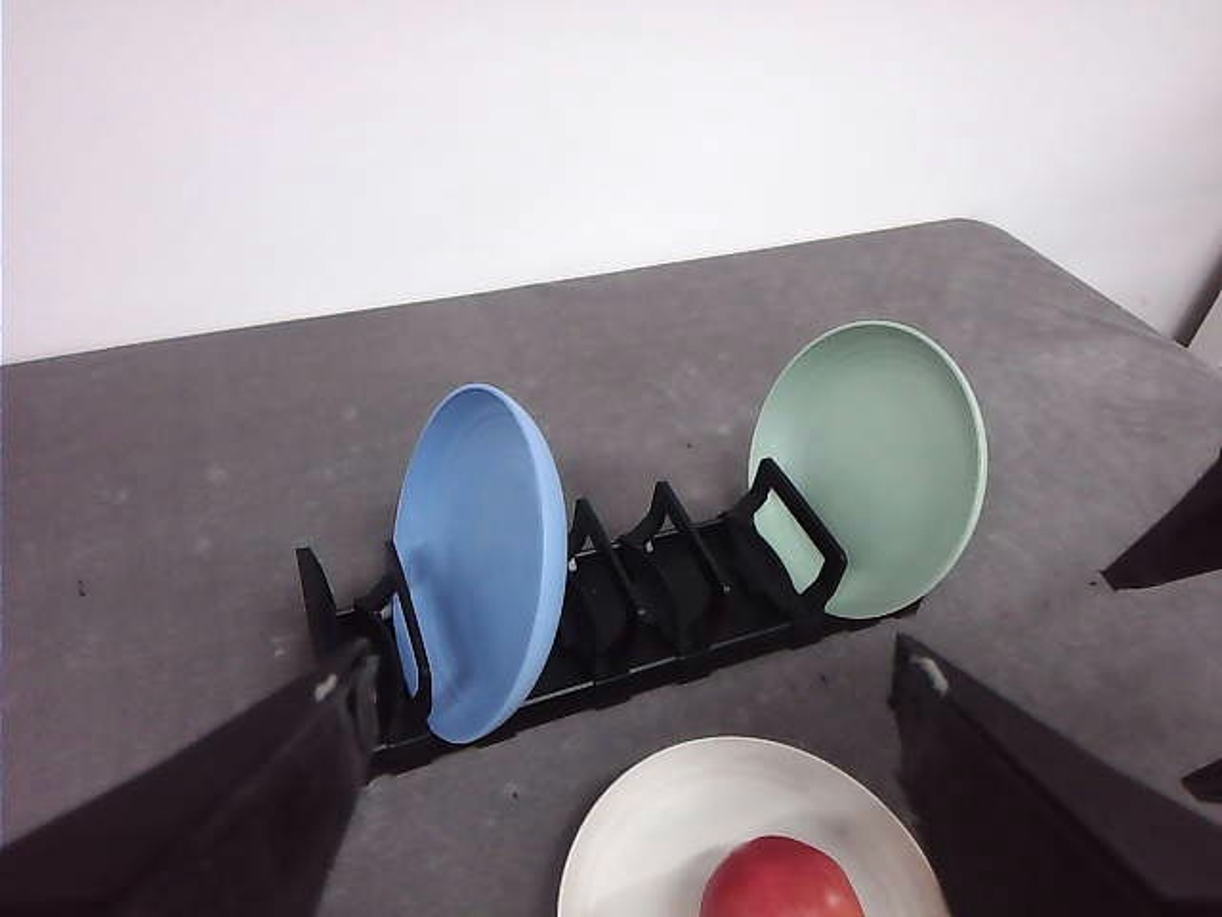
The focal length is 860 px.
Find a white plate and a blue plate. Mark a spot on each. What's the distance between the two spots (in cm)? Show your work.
White plate: at (652, 841), depth ~ 47.9 cm
Blue plate: at (482, 549), depth ~ 51.5 cm
Difference across the image ~ 18.6 cm
Depth difference = 51.5 - 47.9 = 3.6 cm
Straight-line distance = sqrt(difference across the image**2 + depth difference**2) = sqrt(18.6**2 + 3.6**2) = 18.9 cm
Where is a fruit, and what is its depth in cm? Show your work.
Position in the image: (774, 877)
Edges: (713, 876), (846, 876)
Apparent size = 846 - 713 = 133 px
True size ~ 6.6 cm
Distance from the camera = focal length * true size / apparent size = 860 * 6.6 / 133 = 42.7 cm
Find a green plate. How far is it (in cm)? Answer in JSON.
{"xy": [871, 421], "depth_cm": 60.7}
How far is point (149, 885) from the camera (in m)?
0.07
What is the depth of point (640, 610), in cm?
53.8
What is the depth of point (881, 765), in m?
0.54
